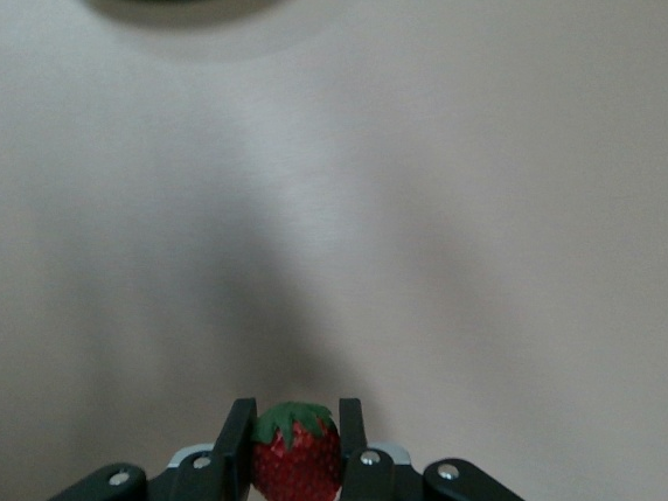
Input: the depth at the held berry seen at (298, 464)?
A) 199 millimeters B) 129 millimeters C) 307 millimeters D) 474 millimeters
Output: B) 129 millimeters
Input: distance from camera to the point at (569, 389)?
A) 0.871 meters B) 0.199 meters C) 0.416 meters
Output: B) 0.199 meters
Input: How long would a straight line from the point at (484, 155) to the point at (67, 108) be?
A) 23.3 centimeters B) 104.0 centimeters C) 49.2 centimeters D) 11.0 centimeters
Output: A) 23.3 centimeters
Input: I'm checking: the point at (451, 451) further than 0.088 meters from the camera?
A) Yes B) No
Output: A) Yes
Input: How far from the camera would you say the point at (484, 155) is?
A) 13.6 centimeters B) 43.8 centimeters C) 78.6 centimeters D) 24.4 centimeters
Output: D) 24.4 centimeters
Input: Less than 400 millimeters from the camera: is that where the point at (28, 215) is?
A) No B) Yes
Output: B) Yes
